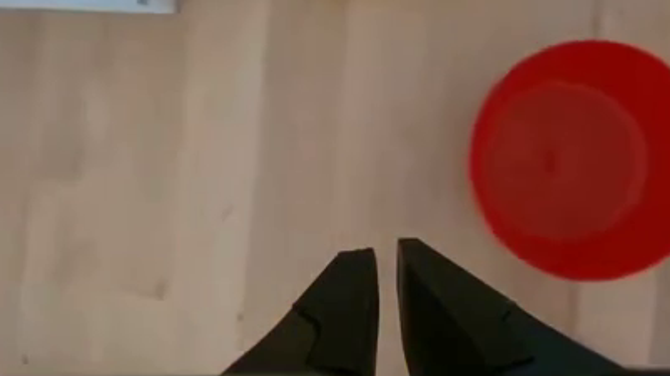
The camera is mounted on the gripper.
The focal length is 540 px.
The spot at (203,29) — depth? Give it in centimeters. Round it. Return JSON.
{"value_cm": 32}

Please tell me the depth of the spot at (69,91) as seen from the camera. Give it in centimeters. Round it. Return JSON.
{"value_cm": 33}

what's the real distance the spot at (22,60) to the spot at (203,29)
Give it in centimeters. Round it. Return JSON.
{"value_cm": 12}

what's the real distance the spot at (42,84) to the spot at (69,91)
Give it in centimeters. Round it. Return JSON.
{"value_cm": 2}

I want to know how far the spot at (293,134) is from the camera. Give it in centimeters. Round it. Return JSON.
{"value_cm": 32}

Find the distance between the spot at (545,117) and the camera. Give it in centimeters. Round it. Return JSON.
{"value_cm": 30}

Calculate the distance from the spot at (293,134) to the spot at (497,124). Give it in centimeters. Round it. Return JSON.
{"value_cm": 12}

